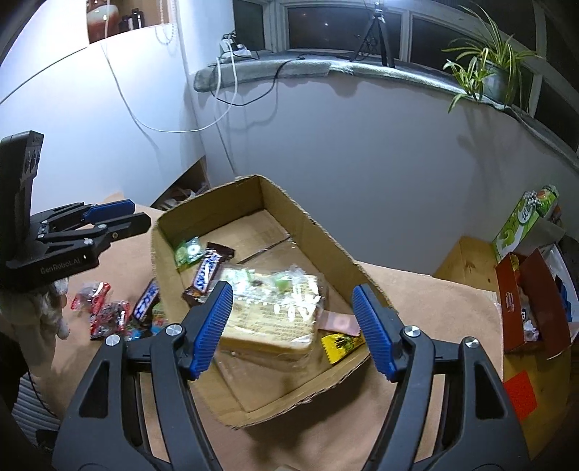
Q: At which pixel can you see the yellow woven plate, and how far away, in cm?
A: not in the image
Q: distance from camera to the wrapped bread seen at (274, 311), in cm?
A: 19.2 cm
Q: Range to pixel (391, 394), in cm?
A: 15.9 cm
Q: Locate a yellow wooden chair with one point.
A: yellow wooden chair not found
